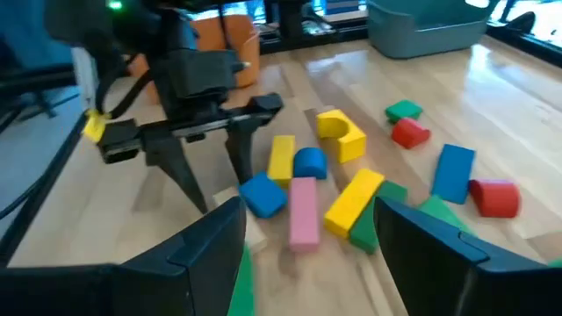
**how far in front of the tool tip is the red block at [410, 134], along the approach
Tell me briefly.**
218 mm.

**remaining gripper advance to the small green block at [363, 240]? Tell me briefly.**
Roughly 100 mm ahead of the tips.

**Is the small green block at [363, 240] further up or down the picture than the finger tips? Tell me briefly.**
In the picture, the small green block at [363, 240] appears further down.

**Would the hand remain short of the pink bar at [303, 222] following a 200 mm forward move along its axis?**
No.

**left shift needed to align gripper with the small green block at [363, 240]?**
No.

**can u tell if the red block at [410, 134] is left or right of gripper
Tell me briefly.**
Right, I think.

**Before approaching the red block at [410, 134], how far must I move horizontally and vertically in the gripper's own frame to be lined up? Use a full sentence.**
It's 131 mm right and 33 mm down in the gripper's frame.

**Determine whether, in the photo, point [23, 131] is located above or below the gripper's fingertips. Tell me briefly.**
Point [23, 131] appears above the gripper's fingertips in the photo.

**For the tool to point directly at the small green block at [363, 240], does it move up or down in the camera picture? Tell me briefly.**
The gripper should go down.

